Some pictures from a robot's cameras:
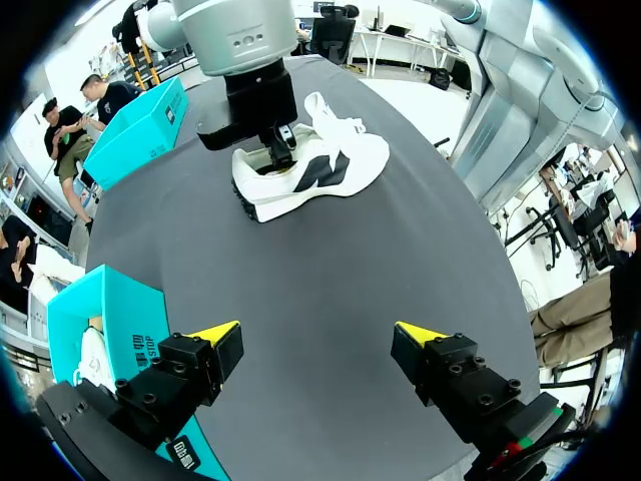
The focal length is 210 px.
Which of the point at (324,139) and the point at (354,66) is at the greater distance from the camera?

point at (354,66)

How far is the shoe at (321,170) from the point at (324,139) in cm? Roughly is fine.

5

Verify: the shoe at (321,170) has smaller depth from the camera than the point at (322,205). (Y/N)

Y.

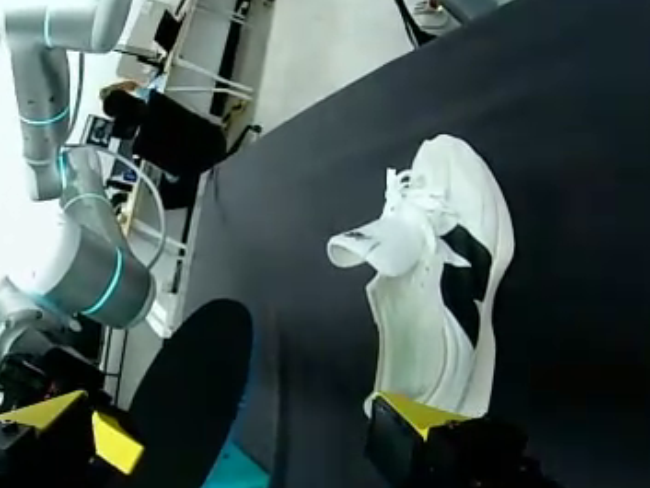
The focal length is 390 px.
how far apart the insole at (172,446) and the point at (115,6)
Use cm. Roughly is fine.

49

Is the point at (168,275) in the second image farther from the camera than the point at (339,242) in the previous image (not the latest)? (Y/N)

Y.

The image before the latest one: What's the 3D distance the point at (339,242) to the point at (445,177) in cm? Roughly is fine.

30

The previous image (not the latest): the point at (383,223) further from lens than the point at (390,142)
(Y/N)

N.

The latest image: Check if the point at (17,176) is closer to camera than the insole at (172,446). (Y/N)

N.

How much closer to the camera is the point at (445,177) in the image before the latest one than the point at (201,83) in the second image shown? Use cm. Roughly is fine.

289

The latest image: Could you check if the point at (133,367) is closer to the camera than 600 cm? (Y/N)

Y.

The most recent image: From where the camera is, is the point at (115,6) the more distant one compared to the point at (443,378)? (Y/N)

Y.

